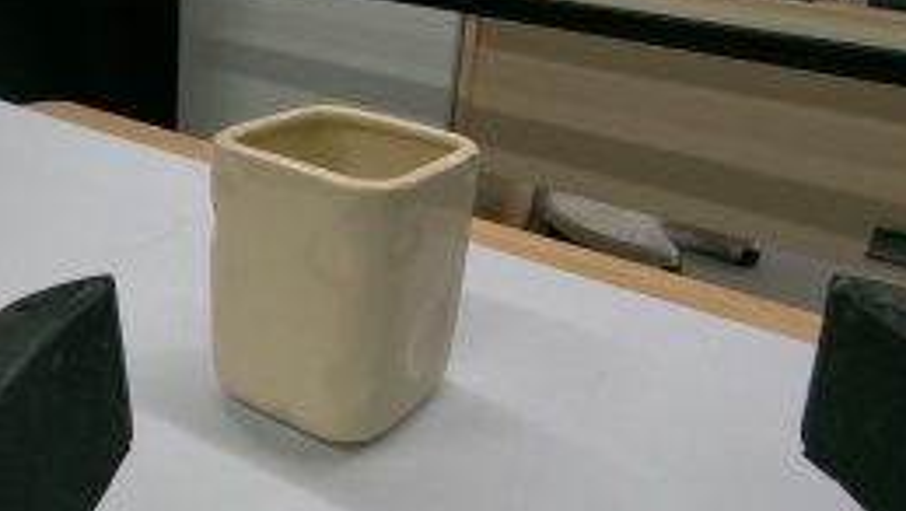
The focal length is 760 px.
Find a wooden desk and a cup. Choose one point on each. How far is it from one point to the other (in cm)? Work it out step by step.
Wooden desk: at (785, 103), depth ≈ 125.1 cm
Cup: at (341, 267), depth ≈ 24.7 cm
Offset in the image plane ≈ 70.4 cm
Depth offset = 125.1 - 24.7 = 100.4 cm
Distance = √(offset in the image plane² + depth offset²) = √(70.4² + 100.4²) = 122.6 cm
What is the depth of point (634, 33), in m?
1.07
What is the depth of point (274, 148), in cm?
29.7
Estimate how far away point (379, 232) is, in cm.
24.2
